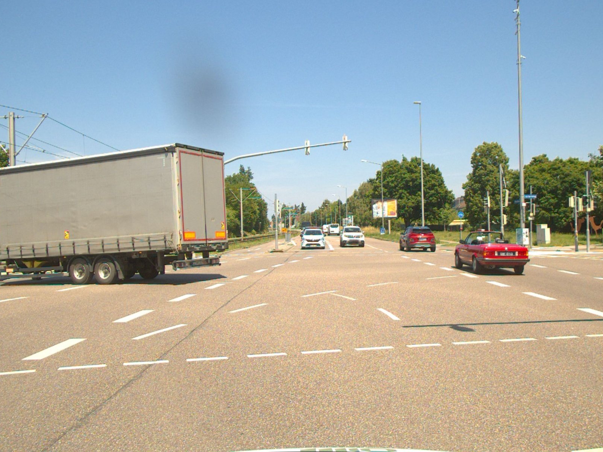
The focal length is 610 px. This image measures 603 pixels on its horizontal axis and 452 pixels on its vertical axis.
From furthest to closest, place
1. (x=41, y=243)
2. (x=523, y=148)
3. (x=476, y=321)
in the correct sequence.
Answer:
(x=523, y=148)
(x=41, y=243)
(x=476, y=321)

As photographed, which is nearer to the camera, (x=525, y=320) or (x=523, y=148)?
(x=525, y=320)

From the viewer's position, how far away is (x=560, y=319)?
9889 millimetres

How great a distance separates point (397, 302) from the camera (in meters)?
12.4

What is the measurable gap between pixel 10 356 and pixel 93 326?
2.37 meters

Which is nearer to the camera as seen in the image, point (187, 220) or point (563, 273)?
point (187, 220)

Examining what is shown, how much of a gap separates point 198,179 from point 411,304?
8206mm

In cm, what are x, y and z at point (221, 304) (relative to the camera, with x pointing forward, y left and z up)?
(1252, 165, -153)

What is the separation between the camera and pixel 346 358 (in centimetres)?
714

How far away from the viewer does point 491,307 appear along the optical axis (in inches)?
450

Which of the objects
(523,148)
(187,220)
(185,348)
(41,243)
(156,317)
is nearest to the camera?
(185,348)

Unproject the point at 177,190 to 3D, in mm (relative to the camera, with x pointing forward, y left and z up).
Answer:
(17279, 3505, 961)

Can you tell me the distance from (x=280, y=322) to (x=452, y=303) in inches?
156

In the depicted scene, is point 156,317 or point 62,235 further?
point 62,235

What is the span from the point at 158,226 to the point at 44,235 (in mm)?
4446

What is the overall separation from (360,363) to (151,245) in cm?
1199

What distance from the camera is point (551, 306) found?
1158cm

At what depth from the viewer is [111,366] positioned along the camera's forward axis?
6.96 m

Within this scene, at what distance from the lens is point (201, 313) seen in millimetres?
11198

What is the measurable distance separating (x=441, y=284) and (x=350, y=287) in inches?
99.4

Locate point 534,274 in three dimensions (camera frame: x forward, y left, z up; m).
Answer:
(19.09, -7.36, -1.47)

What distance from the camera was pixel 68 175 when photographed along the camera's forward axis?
19057 millimetres

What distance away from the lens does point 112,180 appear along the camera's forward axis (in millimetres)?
18229
